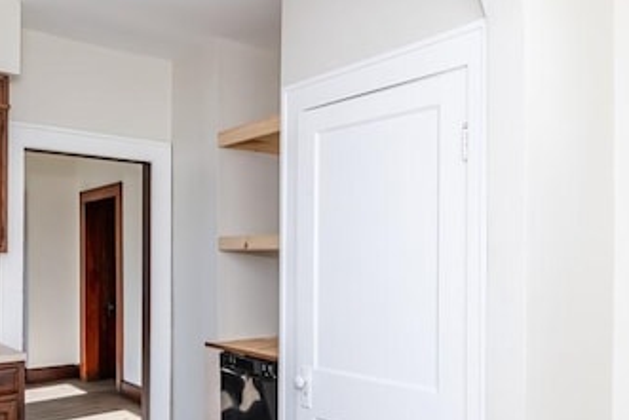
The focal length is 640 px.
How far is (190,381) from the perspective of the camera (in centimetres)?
389

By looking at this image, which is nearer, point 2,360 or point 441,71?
point 441,71

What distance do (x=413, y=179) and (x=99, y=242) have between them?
510cm

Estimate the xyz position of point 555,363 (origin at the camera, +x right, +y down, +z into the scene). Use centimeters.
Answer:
(76, 49, 210)

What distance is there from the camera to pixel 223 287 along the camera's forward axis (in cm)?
368

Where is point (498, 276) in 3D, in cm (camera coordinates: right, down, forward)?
(56, 21, 205)

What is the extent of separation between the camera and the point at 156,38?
12.2 ft

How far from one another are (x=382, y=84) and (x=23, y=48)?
220 centimetres

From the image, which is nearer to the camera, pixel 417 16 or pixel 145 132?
pixel 417 16

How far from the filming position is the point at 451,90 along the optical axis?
2.22 metres

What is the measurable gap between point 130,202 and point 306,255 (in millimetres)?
3645

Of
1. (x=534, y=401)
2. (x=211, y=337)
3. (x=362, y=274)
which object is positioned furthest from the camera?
(x=211, y=337)

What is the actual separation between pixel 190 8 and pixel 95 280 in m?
4.24

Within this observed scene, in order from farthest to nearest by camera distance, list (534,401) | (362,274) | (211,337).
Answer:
(211,337) > (362,274) > (534,401)

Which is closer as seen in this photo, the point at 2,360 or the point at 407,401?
the point at 407,401

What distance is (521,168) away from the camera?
202cm

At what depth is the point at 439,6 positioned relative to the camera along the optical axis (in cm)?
228

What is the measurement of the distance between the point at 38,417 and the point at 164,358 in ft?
5.99

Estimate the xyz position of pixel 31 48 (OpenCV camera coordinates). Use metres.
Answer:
(-1.60, -0.91, 3.52)

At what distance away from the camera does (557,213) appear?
7.02 ft

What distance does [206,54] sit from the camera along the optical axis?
3.87 metres

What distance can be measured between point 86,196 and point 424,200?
5.17 m

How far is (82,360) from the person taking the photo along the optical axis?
6622 mm
